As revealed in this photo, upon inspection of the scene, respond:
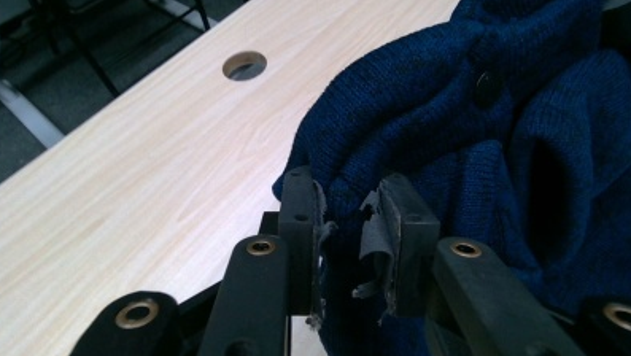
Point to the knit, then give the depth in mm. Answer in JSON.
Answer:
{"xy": [452, 107], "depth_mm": 92}

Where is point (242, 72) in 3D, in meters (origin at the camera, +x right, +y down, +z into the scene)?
(-0.083, -0.120, 0.391)

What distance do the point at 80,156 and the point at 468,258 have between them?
1.222ft

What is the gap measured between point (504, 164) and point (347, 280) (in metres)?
0.06

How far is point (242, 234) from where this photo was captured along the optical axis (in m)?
0.27

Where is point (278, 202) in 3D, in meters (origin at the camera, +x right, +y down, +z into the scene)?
(-0.030, 0.020, 0.286)

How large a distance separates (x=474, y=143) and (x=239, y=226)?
0.707 ft

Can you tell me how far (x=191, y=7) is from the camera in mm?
1605

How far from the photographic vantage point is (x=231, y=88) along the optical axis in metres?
0.37

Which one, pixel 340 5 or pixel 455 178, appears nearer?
pixel 455 178

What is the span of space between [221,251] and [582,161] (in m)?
0.23

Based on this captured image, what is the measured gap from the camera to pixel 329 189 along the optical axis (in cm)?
9.5

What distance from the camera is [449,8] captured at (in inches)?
16.30

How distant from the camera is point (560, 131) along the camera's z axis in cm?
11.2

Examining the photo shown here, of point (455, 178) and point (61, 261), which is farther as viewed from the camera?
point (61, 261)

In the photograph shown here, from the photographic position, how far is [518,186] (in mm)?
101

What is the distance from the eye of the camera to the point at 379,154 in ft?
0.30
